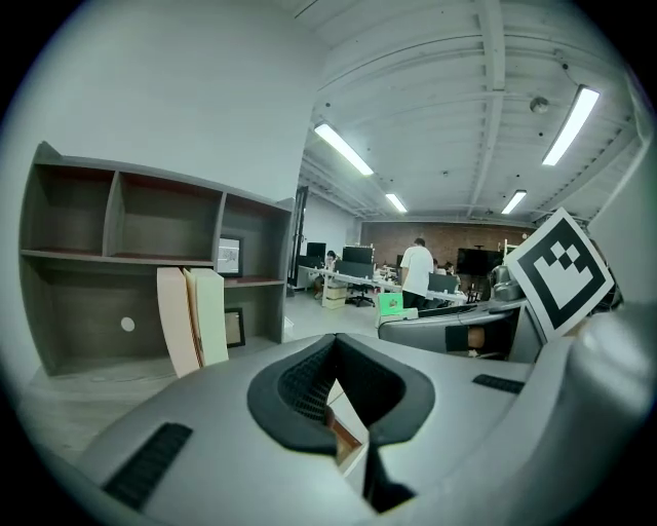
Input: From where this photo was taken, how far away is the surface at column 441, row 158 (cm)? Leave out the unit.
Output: 193.9
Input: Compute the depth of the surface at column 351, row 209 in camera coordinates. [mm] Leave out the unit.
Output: 4740
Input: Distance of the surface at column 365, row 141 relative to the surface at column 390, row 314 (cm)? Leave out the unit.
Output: 260.6
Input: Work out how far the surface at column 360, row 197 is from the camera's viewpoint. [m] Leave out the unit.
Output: 3.928
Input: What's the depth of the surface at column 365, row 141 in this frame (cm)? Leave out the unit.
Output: 194.6
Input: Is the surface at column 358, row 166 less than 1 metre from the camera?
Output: No.
